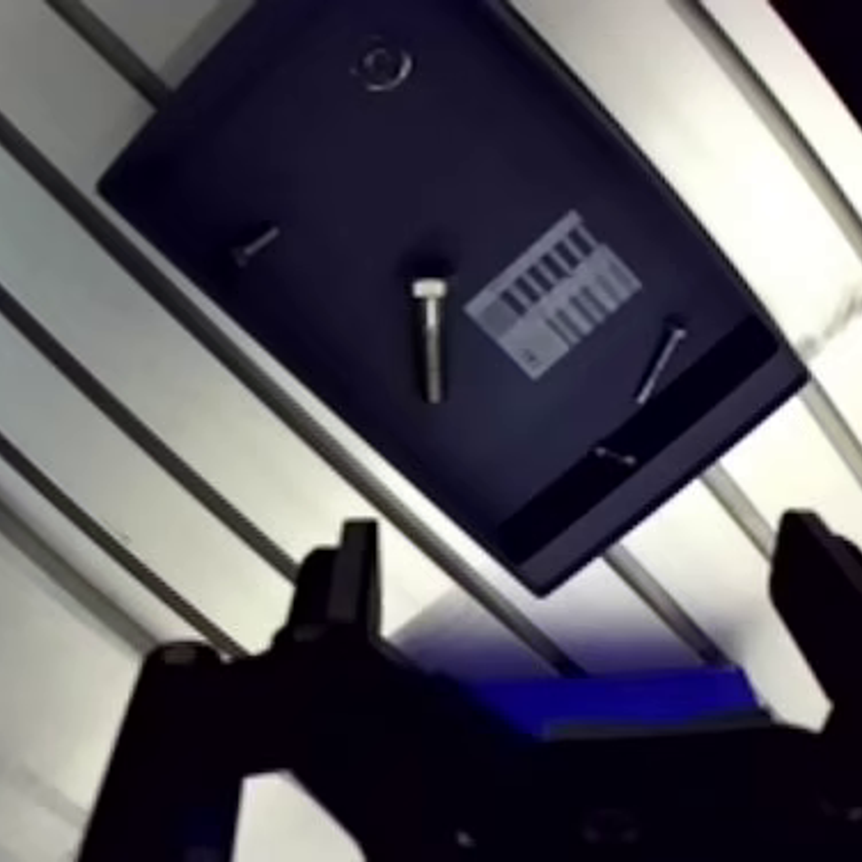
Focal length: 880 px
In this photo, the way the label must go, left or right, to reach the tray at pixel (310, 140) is left.
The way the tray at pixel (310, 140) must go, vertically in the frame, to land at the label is down.
